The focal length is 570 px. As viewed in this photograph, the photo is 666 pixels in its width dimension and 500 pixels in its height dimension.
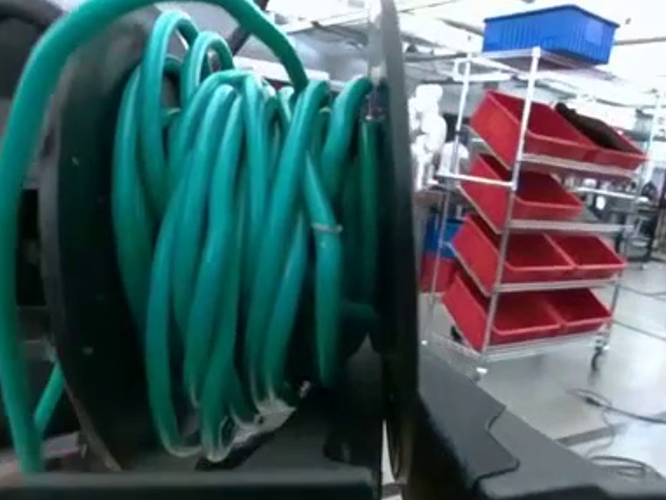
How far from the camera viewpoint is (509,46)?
2.822m

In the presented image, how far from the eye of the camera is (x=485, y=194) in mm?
2913

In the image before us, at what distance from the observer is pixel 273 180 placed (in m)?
0.094

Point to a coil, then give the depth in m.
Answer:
[229,256], 0.092 m

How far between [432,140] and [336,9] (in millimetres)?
2667

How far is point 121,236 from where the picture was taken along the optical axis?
95mm

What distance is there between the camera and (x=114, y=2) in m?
0.085

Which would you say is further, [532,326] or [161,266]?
[532,326]

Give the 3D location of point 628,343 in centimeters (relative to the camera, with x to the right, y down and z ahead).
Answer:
(215.5, 68.5, 409.4)

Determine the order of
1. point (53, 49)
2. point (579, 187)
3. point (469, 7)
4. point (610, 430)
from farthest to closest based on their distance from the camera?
point (469, 7) → point (579, 187) → point (610, 430) → point (53, 49)

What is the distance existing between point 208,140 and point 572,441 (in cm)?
285.7

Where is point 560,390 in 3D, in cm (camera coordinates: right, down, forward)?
(127.0, 78.9, 314.0)

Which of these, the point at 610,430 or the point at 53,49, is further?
the point at 610,430

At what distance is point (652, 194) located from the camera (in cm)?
551.3

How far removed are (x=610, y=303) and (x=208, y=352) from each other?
4.212 meters

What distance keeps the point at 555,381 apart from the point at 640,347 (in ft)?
4.060

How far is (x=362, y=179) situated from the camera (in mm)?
94

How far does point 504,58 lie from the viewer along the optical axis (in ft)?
9.551
